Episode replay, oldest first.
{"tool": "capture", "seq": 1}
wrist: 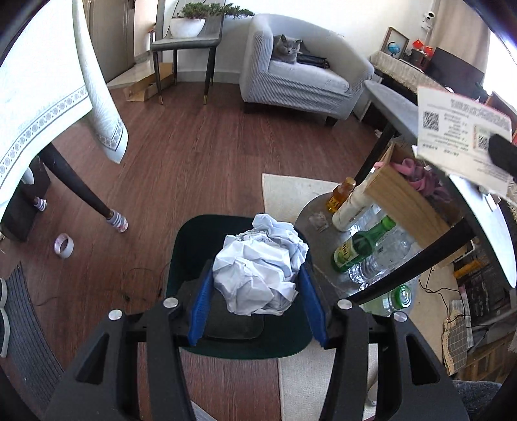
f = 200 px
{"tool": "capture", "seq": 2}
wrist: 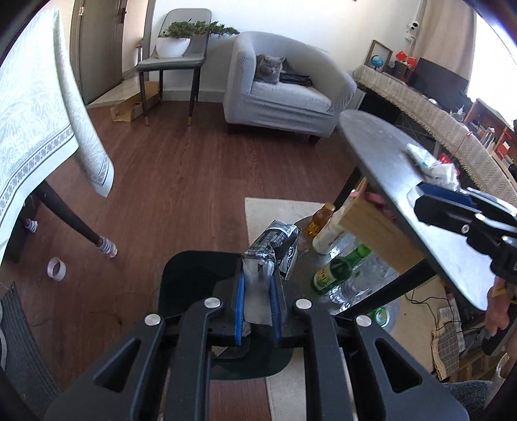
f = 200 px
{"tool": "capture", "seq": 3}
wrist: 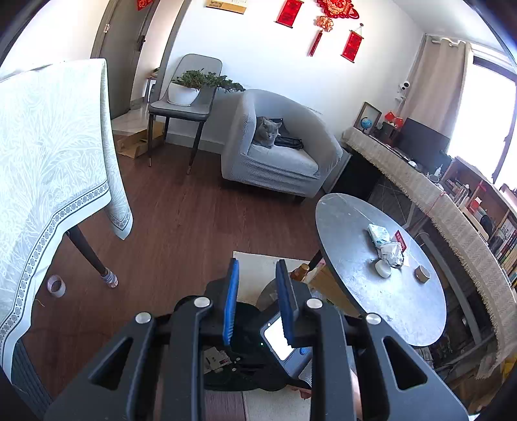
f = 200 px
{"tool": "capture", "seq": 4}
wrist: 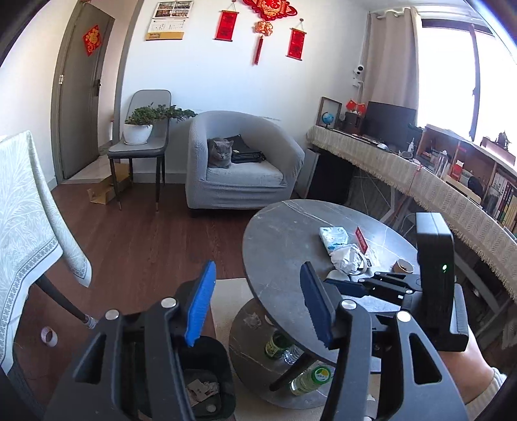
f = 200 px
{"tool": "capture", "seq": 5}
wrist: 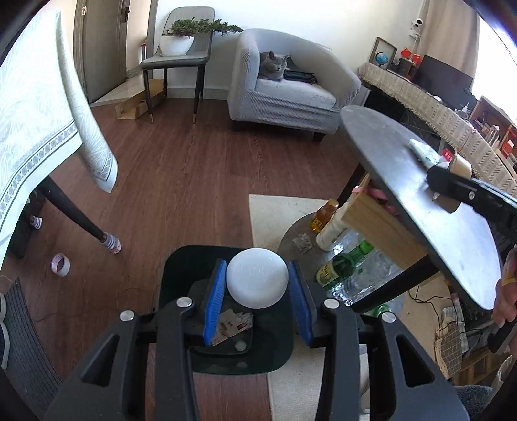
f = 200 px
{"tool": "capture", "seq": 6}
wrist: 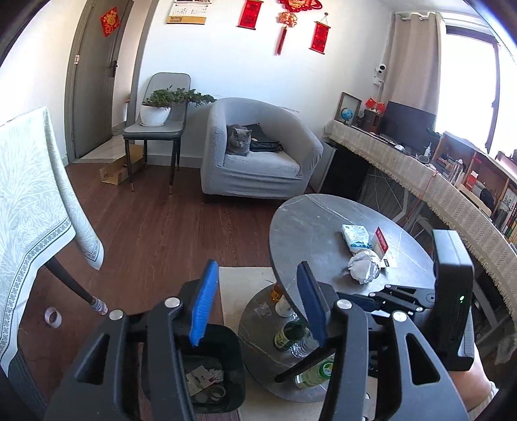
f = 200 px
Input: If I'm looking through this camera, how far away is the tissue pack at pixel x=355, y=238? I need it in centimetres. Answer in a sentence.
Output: The z-distance from the camera to the tissue pack at pixel x=355, y=238 is 36.0cm.
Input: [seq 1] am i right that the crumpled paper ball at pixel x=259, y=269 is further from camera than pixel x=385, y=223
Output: No.
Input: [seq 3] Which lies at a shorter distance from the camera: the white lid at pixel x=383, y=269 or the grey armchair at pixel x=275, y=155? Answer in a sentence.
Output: Weighing the white lid at pixel x=383, y=269 against the grey armchair at pixel x=275, y=155 for camera distance, the nearer is the white lid.
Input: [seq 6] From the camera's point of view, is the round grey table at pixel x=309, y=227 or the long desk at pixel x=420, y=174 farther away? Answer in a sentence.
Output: Between the long desk at pixel x=420, y=174 and the round grey table at pixel x=309, y=227, the more distant from the lens is the long desk.
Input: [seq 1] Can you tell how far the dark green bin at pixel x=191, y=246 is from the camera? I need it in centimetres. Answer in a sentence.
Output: The distance from the camera to the dark green bin at pixel x=191, y=246 is 35.0cm.
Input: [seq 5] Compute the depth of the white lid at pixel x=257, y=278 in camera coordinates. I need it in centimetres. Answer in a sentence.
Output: Seen from the camera, the white lid at pixel x=257, y=278 lies at a depth of 11.4cm.
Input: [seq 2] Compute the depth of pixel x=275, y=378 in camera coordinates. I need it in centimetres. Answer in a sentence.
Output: From where the picture was taken, pixel x=275, y=378 is about 42.9cm away.
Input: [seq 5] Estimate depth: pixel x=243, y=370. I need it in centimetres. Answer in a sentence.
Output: Seen from the camera, pixel x=243, y=370 lies at a depth of 25.2cm.
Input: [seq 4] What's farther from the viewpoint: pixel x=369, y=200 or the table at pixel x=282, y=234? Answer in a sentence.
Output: Seen from the camera, of pixel x=369, y=200 and the table at pixel x=282, y=234 the further one is pixel x=369, y=200.
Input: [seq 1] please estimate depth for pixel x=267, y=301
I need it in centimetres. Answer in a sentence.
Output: Pixel x=267, y=301 is at a depth of 9.3cm.
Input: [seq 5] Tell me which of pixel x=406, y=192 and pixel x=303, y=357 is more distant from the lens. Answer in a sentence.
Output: When pixel x=406, y=192 and pixel x=303, y=357 are compared by camera distance, the farther is pixel x=303, y=357.
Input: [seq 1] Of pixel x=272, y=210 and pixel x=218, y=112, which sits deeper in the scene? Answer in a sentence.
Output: Measured from the camera, the farther of pixel x=272, y=210 and pixel x=218, y=112 is pixel x=218, y=112.
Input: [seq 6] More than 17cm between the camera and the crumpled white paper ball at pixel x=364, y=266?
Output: Yes.
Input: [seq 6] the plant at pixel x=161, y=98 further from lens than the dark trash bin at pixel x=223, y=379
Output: Yes.
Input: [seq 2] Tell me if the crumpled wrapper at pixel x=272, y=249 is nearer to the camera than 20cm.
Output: Yes.
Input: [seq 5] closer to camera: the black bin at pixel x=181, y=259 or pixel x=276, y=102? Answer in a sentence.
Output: Of pixel x=276, y=102 and the black bin at pixel x=181, y=259, the one nearer the lens is the black bin at pixel x=181, y=259.
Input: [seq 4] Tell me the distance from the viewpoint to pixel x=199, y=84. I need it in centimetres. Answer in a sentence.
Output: The camera is separated from pixel x=199, y=84 by 129.9cm.
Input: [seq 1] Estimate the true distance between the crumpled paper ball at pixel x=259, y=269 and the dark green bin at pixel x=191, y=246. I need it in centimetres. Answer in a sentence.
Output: Taking depth into account, the crumpled paper ball at pixel x=259, y=269 and the dark green bin at pixel x=191, y=246 are 28.1cm apart.
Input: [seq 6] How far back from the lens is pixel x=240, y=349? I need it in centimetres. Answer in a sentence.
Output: The range from the camera to pixel x=240, y=349 is 36.9cm.
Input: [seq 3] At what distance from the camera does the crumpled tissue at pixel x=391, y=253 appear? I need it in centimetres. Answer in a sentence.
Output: The crumpled tissue at pixel x=391, y=253 is at a depth of 32.3cm.
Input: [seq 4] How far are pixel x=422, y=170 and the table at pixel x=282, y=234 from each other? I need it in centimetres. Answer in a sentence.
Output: Pixel x=422, y=170 and the table at pixel x=282, y=234 sit about 92.3cm from each other.
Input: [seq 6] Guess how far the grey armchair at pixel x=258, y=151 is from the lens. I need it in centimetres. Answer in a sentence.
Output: The grey armchair at pixel x=258, y=151 sits 126.5cm from the camera.
